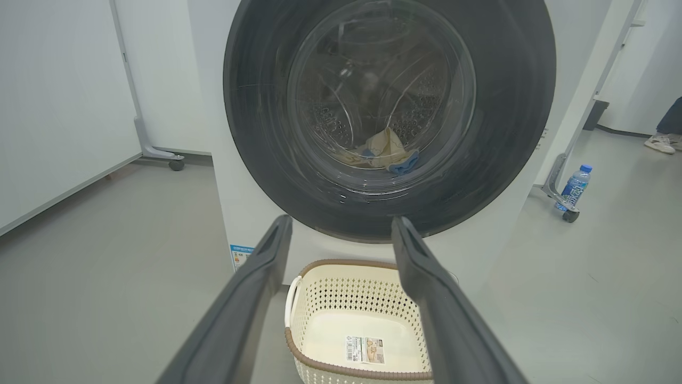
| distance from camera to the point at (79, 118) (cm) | 86.2 |
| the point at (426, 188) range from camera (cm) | 46.1 |
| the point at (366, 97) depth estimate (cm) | 46.3 |
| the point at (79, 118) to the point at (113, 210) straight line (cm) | 34.2 |
